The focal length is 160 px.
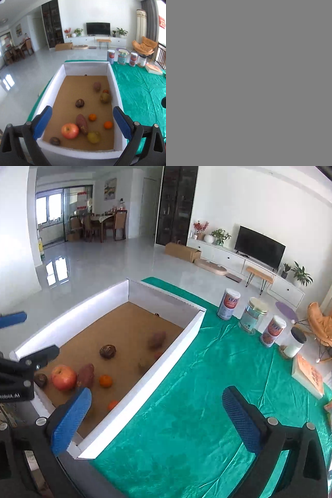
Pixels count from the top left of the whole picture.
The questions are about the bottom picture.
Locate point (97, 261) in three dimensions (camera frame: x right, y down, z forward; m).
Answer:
(-1.196, -1.293, 2.455)

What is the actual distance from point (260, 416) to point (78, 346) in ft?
1.556

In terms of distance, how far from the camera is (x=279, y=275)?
6.890ft

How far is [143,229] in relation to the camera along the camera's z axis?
152.75 inches

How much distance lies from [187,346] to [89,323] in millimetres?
328

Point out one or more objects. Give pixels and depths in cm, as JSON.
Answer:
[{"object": "apple", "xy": [64, 378], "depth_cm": 29.4}, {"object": "box", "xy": [169, 355], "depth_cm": 33.0}, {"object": "green cloth", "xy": [205, 383], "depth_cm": 39.8}]

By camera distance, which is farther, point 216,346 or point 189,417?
point 216,346

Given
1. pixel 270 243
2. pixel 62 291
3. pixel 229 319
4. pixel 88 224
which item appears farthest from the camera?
pixel 88 224

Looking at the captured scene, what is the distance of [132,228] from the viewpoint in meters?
3.629

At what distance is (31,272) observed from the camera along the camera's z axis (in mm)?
1404

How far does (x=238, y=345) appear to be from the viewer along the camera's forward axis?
1.710ft

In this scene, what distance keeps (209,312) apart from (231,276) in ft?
7.437

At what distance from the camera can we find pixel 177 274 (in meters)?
2.263

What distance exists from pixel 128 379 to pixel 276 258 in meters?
2.958

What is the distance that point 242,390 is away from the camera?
39.2 cm

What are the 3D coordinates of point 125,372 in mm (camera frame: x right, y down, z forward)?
(-102, 104, 387)

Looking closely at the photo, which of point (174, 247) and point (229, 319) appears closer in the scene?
point (229, 319)

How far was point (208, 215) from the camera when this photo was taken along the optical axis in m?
2.350
